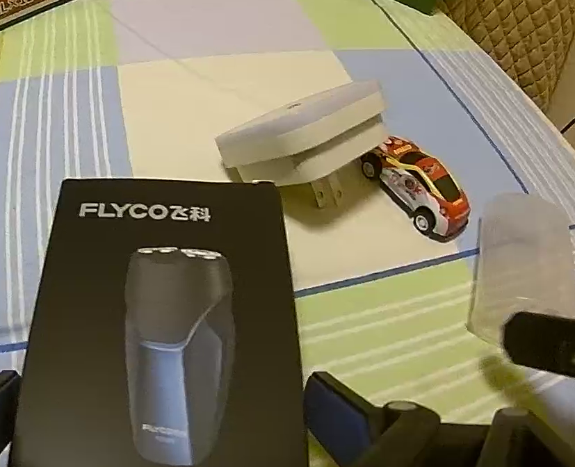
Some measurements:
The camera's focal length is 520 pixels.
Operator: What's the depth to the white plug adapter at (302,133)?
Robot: approx. 0.195 meters
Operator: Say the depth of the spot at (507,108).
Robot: approx. 0.348 meters
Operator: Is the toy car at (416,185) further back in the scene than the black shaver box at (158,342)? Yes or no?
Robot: yes
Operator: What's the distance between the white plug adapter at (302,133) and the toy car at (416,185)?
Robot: approx. 0.079 meters
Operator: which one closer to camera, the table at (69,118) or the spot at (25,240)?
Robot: the spot at (25,240)
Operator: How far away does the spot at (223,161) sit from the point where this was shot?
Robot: approx. 0.234 meters
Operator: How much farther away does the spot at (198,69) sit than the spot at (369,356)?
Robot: approx. 0.098 meters
